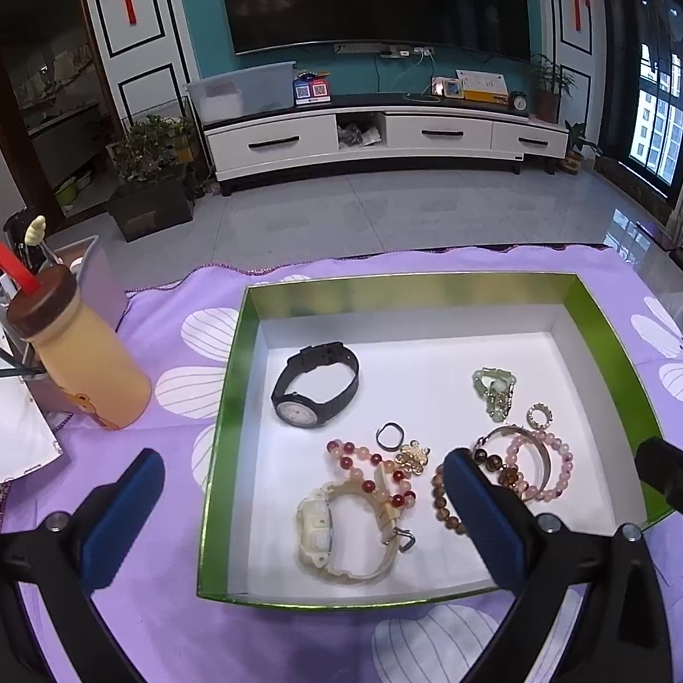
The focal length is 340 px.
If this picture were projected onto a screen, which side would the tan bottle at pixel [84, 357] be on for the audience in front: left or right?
left

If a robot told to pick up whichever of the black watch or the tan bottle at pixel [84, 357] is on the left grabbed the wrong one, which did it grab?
the black watch

